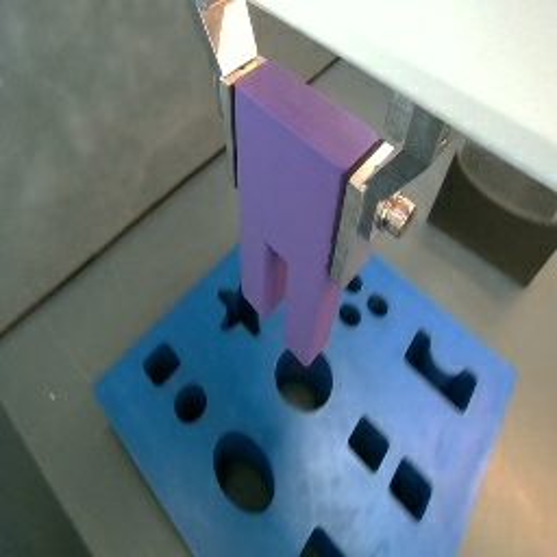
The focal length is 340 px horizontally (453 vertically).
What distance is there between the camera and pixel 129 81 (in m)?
0.372

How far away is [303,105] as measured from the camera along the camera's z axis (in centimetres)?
12.5

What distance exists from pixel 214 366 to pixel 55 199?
21.4 cm

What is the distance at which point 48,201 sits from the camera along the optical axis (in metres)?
0.326

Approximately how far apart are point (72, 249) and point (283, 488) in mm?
270

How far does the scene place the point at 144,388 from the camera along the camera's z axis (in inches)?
9.46

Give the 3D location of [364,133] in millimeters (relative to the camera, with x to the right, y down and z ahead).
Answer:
(32, -38, 118)

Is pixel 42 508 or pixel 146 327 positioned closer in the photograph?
pixel 42 508

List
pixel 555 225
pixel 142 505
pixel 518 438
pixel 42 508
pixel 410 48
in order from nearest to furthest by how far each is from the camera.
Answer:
1. pixel 410 48
2. pixel 42 508
3. pixel 142 505
4. pixel 518 438
5. pixel 555 225

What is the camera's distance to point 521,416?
300 millimetres

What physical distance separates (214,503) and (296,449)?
0.058 meters

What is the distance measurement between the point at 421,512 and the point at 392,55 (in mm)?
220

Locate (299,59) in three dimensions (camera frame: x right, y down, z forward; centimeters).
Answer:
(4.3, -26.0, 53.2)

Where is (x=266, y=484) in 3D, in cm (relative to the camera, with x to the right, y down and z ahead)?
(-0.4, 11.2, 24.8)

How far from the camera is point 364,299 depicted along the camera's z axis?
0.289 meters

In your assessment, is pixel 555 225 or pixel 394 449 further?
pixel 555 225

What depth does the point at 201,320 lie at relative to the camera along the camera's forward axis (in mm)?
270

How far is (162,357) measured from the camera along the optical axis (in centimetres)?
26.6

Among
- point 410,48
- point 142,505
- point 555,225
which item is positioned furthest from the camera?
point 555,225

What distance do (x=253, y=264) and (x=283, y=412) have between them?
0.097 meters

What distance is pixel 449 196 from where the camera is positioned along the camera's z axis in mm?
383

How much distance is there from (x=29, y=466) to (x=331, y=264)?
0.826 ft

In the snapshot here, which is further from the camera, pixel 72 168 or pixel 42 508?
pixel 72 168
